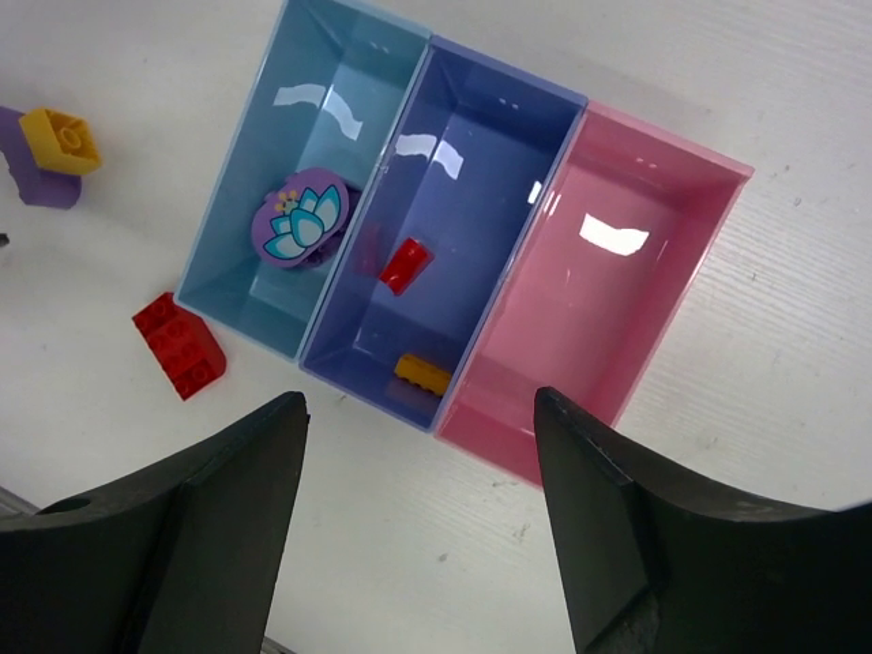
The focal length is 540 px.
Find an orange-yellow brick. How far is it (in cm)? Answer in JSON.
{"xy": [413, 368], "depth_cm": 30.9}
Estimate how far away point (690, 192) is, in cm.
27.0
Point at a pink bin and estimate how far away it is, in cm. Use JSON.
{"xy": [641, 198], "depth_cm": 29.4}
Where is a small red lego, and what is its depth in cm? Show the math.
Position in the image: (180, 339)
Edge pixels: (155, 302), (207, 383)
Apparent span = sqrt((207 - 155)^2 + (383 - 302)^2) = 96 px
Actual span ≈ 6.0 cm
Depth = focal length * actual span / apparent span = 540 * 6.0 / 96 = 33.8 cm
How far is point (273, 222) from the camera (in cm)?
29.6
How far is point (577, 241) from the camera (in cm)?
30.1
